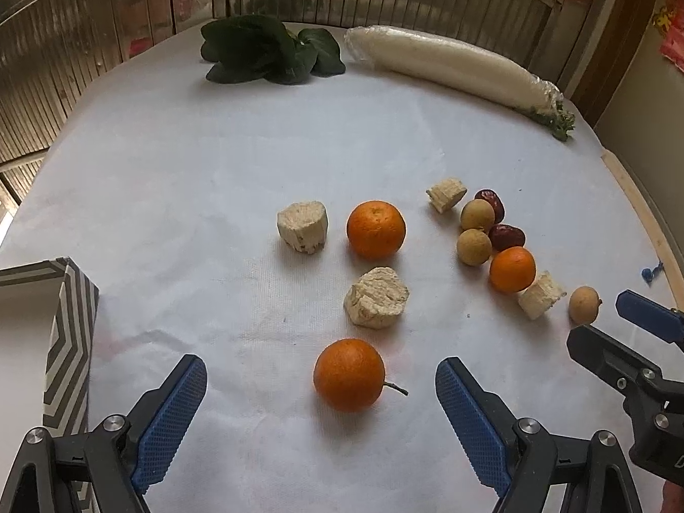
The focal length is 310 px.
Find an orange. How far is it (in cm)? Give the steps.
Pixel: (376, 227)
Edges: (349, 242), (402, 216)
Apparent size = √((402 - 349)² + (242 - 216)²) = 59 px
Actual size ≈ 3.3 cm
Depth = focal length · actual size / apparent size = 310 · 3.3 / 59 = 17.3 cm
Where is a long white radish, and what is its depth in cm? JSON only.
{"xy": [457, 64], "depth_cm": 28.6}
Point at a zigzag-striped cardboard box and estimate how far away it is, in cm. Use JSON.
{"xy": [61, 382], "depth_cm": 10.1}
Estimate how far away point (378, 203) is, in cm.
17.1
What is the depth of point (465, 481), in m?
0.122
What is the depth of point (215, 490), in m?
0.113
